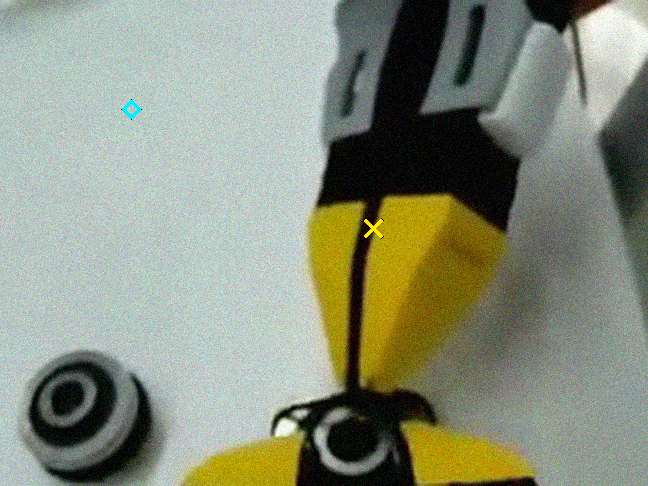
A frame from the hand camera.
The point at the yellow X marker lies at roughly 133 mm from the camera.
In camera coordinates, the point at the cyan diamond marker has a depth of 316 mm.
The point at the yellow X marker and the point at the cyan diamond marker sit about 243 mm from each other.
